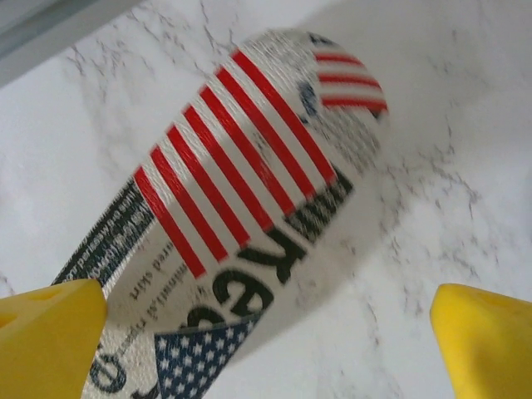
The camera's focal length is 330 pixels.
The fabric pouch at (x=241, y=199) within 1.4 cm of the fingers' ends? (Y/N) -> N.
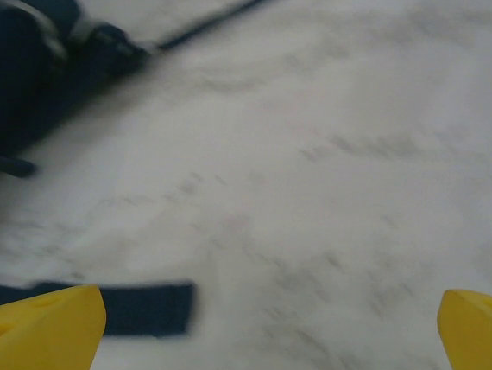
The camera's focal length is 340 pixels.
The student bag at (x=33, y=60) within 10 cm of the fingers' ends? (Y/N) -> N.
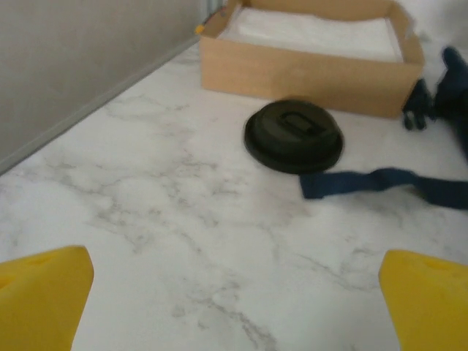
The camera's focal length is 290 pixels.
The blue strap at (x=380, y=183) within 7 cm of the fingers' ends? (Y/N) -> N.
